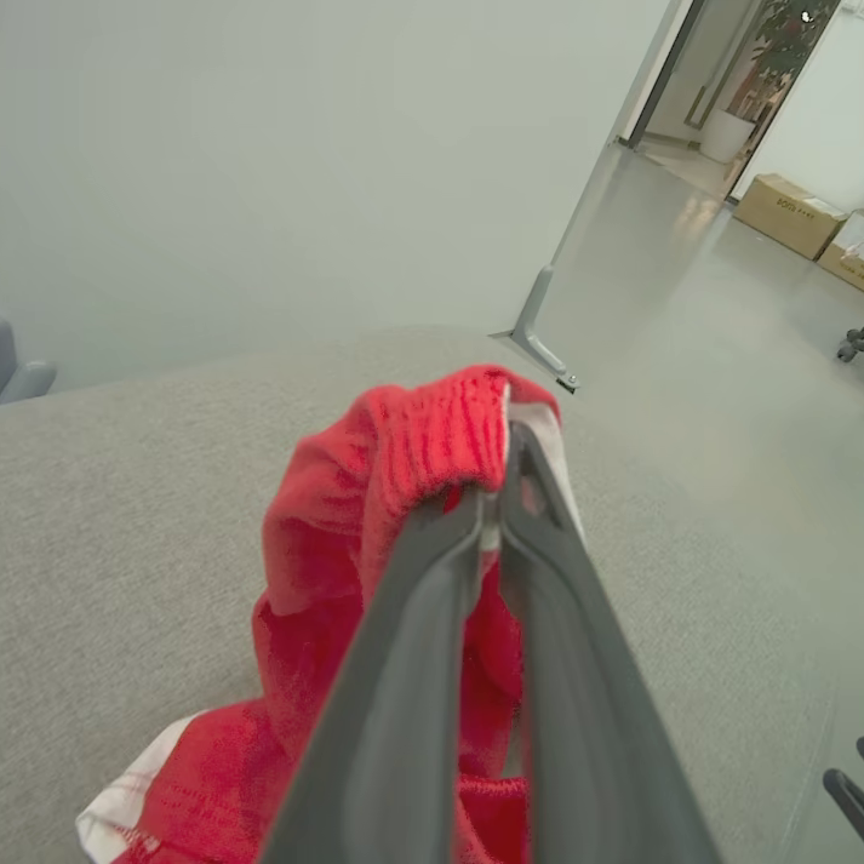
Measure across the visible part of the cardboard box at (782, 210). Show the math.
Actual span ≈ 52.8 cm
Edges: (748, 191), (831, 239)
Span in the image = √((831 − 748)² + (239 − 191)²) = 96 px
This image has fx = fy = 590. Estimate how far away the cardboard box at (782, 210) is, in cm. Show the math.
Depth = focal length × actual span / span in the image = 590 × 52.8 / 96 = 324.5 cm
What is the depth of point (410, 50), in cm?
73.7
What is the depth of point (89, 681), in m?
0.247
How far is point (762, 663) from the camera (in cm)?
42.3
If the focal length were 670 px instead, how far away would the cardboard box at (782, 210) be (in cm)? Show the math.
Depth = focal length × actual span / span in the image = 670 × 52.8 / 96 = 368.5 cm
